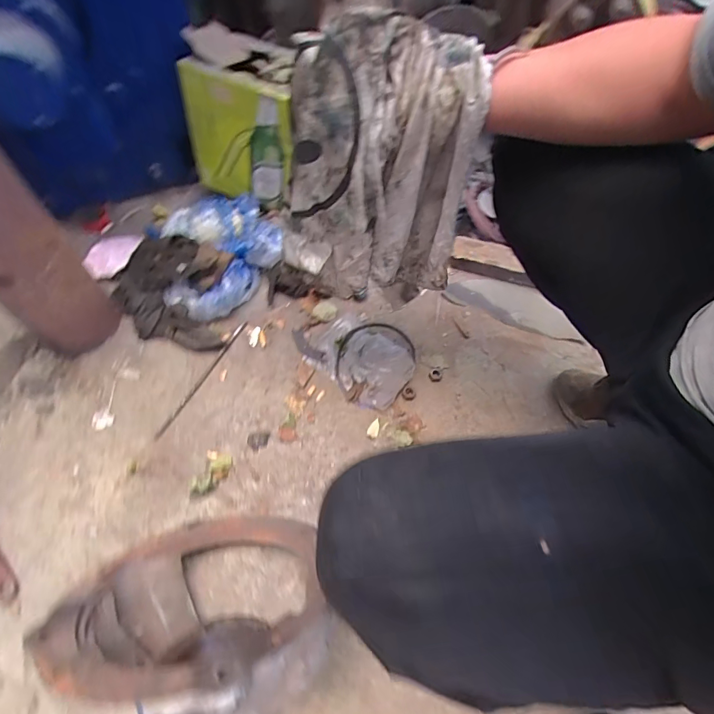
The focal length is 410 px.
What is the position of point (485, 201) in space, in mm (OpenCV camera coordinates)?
(305, -369, 984)

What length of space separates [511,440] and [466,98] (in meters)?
0.359

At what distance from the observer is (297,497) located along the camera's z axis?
27.67 inches

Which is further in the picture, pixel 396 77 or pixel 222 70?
pixel 222 70

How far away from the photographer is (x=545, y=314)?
2.922ft

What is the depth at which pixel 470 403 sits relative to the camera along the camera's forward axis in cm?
79.2

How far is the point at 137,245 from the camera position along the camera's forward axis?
0.914m

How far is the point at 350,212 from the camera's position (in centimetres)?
51.3

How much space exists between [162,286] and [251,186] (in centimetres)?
31.1

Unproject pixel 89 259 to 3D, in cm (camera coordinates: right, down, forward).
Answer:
(-58.4, -21.2, 90.4)

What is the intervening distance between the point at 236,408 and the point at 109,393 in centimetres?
24.5

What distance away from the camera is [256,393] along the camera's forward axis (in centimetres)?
79.6

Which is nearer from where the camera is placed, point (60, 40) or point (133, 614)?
point (133, 614)

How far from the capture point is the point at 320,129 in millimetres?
454

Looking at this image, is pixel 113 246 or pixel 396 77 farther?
pixel 113 246

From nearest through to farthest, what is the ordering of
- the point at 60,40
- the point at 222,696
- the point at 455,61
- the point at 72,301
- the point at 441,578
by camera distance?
the point at 441,578, the point at 222,696, the point at 455,61, the point at 60,40, the point at 72,301

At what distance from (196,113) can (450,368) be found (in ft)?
2.506

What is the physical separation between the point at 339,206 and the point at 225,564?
569 mm

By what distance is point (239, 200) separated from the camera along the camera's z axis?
36.93 inches

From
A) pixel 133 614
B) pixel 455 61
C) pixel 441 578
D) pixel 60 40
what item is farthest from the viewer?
pixel 60 40

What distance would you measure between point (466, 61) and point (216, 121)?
67.2 cm

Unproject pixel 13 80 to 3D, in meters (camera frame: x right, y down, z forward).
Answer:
(-0.500, -0.403, 0.602)

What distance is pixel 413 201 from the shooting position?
525 mm
